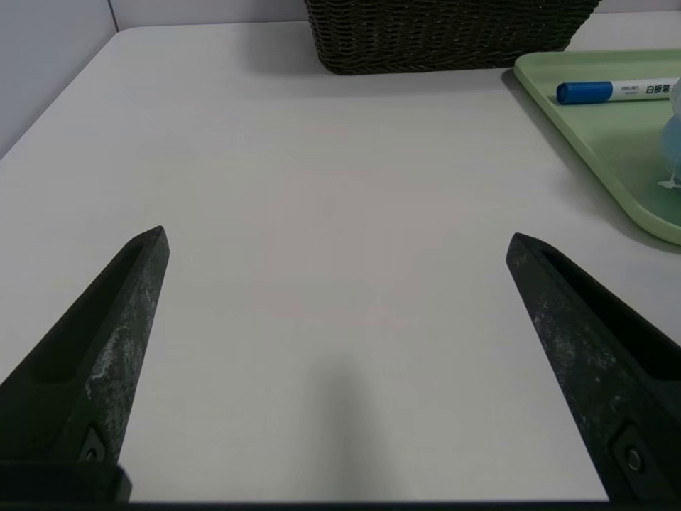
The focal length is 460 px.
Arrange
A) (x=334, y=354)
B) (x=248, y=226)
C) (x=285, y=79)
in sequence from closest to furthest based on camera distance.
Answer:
(x=334, y=354) → (x=248, y=226) → (x=285, y=79)

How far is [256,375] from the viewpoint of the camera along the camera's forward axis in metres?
0.200

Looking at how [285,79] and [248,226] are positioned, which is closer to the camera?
[248,226]

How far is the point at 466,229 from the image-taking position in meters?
0.276

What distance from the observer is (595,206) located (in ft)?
0.969

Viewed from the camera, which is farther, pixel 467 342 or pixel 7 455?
pixel 467 342

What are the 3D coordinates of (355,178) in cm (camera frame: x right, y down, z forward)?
(0.9, -5.2, 31.4)

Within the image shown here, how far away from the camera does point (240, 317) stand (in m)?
0.224

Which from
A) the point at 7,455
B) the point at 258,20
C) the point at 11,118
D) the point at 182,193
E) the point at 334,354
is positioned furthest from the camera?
the point at 258,20

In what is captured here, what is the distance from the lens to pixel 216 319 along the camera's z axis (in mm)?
222

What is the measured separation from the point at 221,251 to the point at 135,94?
0.247 metres

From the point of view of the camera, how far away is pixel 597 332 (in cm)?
8.9

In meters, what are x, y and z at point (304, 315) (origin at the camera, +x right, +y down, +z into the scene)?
(-0.018, 0.030, 0.226)

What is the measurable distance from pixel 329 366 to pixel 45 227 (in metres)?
0.203

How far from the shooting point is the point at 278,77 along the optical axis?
0.438 meters

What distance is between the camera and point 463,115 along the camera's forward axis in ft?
1.252

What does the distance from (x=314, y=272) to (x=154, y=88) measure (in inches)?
11.55

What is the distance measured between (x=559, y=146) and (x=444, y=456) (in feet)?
0.855

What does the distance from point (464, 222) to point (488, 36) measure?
233mm

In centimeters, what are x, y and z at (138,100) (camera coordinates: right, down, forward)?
(-18.5, -14.1, 40.3)

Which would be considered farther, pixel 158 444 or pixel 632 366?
pixel 158 444

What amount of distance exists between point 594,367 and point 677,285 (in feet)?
0.659

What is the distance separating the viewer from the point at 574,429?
0.187m
